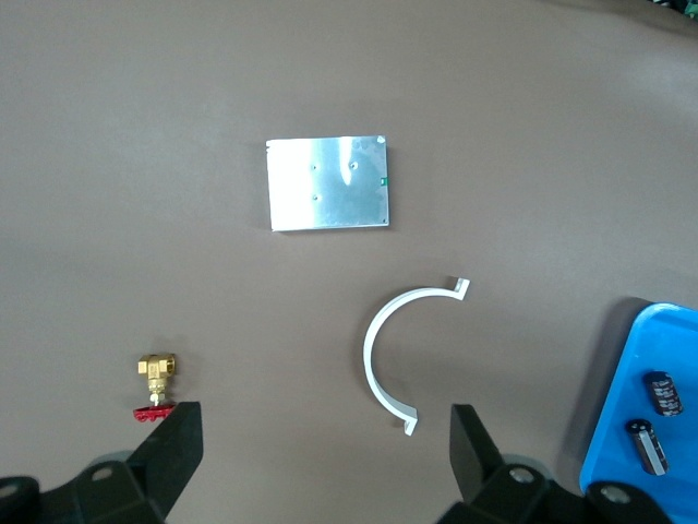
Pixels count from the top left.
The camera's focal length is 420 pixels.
As the crow flies, the brass valve seen at 154,383 to point 121,497 is 44.4 cm.
Going straight from point 80,292 to point 407,124 covers 43.8 cm.
The camera is separated from point 407,124 by 49.9 cm.
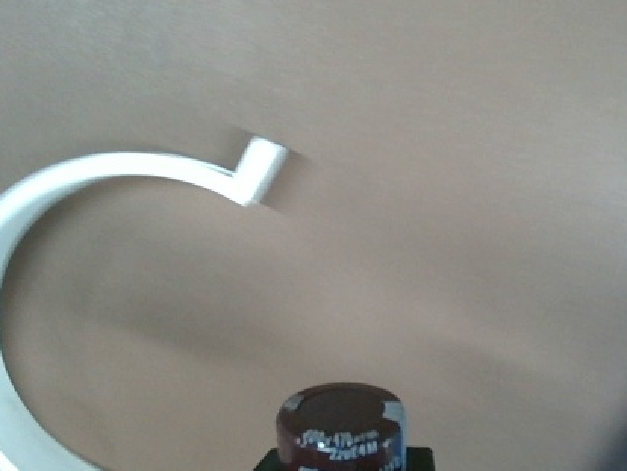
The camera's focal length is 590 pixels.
As the crow flies, point 191,35 to point 467,68 is 10.7 cm.
Going straight from point 103,218 to point 314,382 covers 11.2 cm.
The camera is separated from point 468,90 by 22.9 cm.
